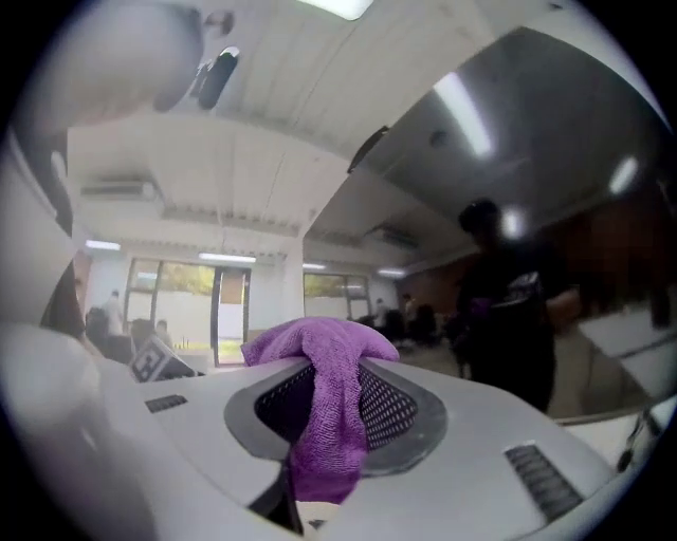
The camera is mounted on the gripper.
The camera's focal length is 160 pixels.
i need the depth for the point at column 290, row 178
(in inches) 76.4 inches.
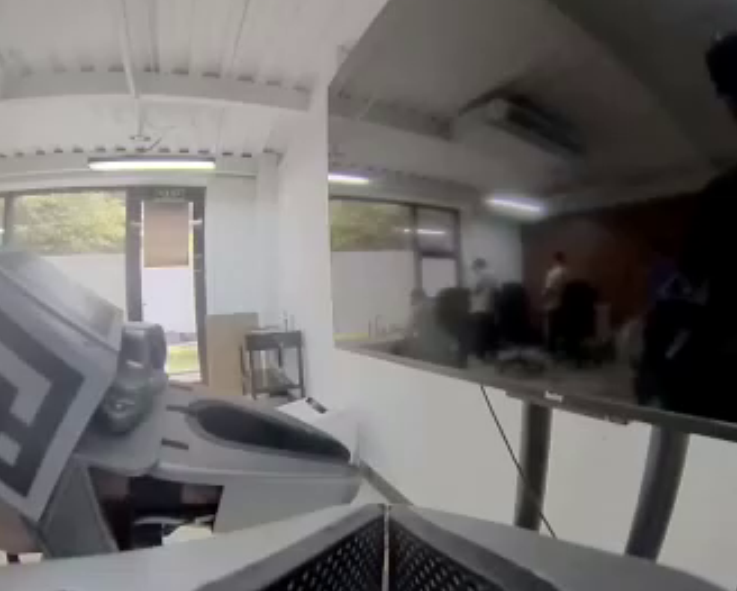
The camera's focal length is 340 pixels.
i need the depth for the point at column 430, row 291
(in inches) 19.7 inches.
